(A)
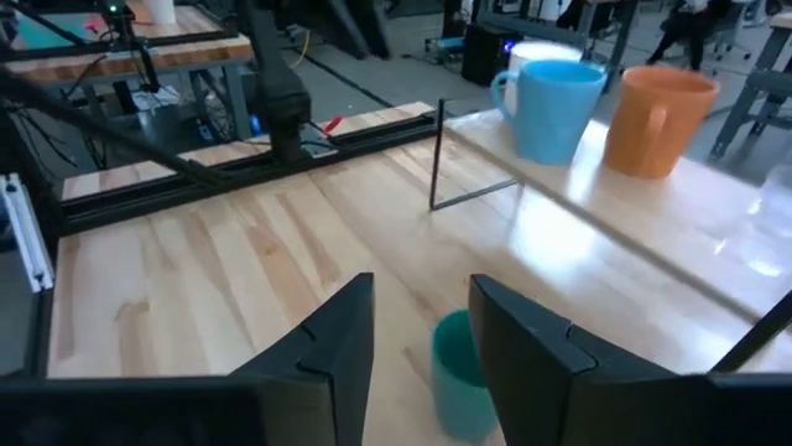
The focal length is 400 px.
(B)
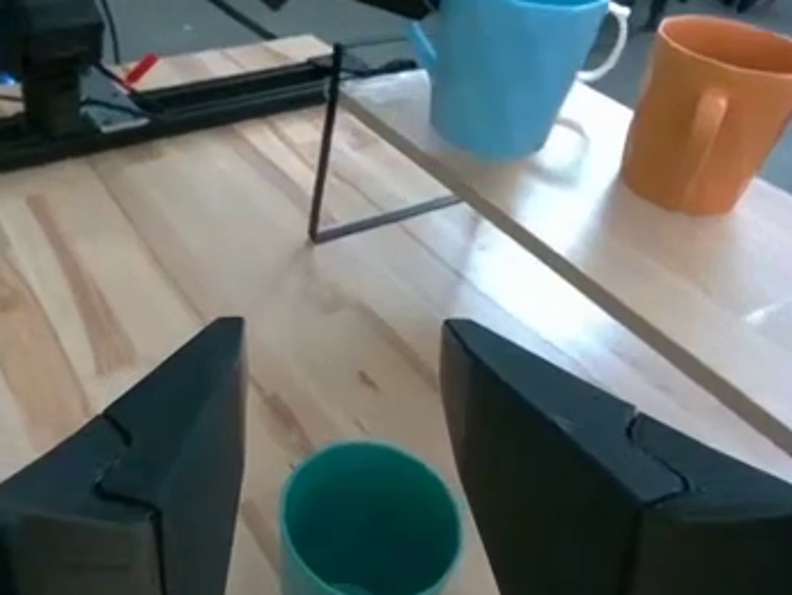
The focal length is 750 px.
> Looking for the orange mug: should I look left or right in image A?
right
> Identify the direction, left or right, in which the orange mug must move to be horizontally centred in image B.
left
